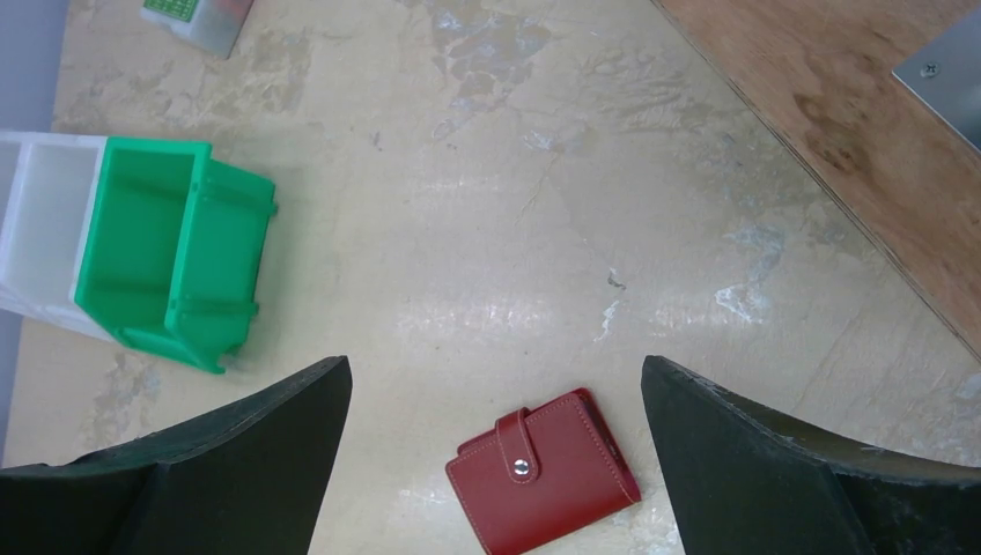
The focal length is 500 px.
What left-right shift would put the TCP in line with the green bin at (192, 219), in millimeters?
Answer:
left 226mm
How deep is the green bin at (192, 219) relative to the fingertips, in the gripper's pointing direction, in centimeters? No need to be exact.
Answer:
about 21cm
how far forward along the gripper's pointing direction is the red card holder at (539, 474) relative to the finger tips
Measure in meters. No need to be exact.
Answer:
about 0.05m
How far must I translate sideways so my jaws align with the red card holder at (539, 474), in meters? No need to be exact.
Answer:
right 0.03m
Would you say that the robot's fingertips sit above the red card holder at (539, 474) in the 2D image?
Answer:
yes
